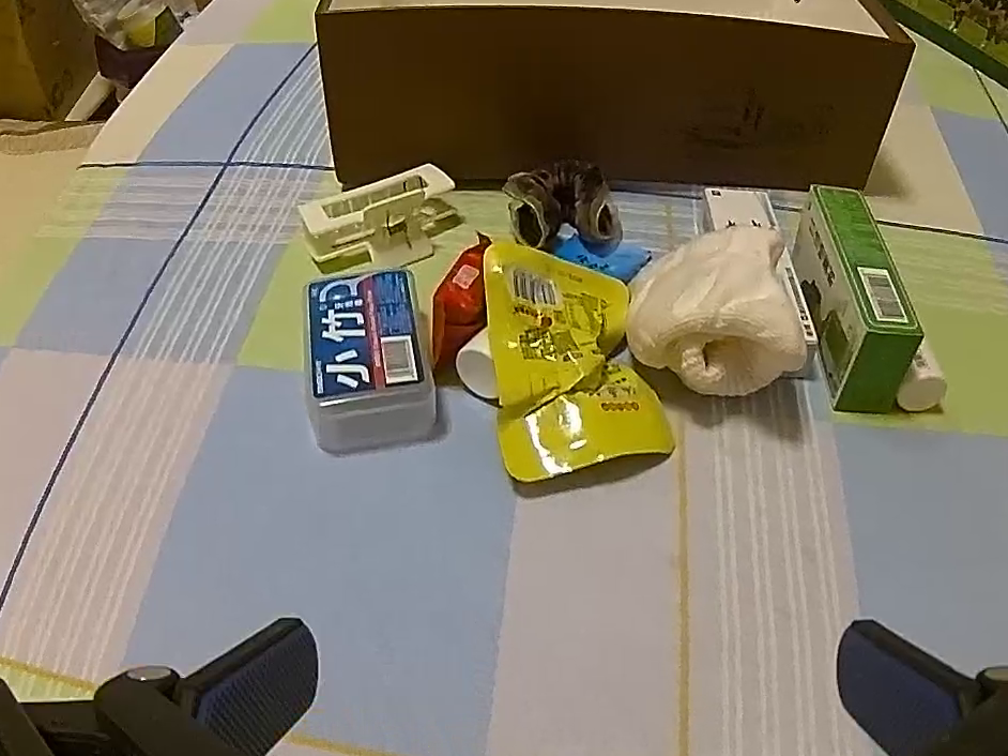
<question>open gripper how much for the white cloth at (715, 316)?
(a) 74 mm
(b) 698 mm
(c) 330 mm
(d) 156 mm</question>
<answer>(a)</answer>
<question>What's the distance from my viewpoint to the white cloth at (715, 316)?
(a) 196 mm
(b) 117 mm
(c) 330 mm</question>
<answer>(c)</answer>
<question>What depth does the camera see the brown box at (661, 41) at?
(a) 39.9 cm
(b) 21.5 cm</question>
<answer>(a)</answer>
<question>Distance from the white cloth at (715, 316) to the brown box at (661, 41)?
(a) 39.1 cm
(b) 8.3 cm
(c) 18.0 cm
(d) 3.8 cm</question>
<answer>(c)</answer>
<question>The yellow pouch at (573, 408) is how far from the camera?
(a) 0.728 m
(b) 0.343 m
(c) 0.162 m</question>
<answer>(b)</answer>
